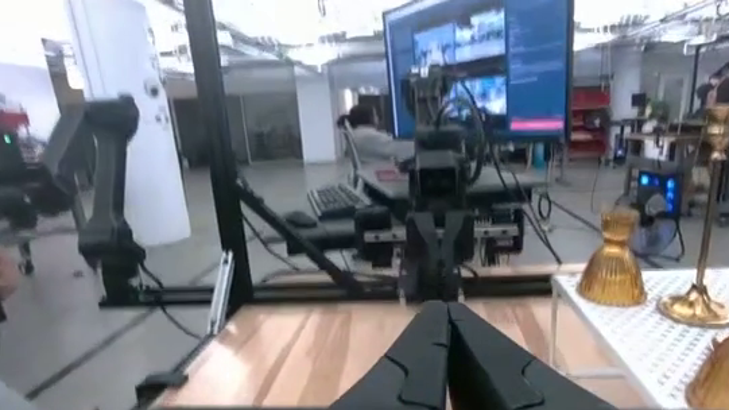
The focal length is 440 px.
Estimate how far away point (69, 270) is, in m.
3.43
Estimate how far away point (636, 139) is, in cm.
426.7
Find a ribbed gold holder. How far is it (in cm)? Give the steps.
Location: (612, 282)
Endpoints: (611, 211), (611, 305)
Span in pixels = 305 − 211 = 94 px
Actual span ≈ 9.6 cm
Depth = focal length × actual span / span in pixels = 440 × 9.6 / 94 = 44.9 cm
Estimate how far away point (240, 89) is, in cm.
431.9
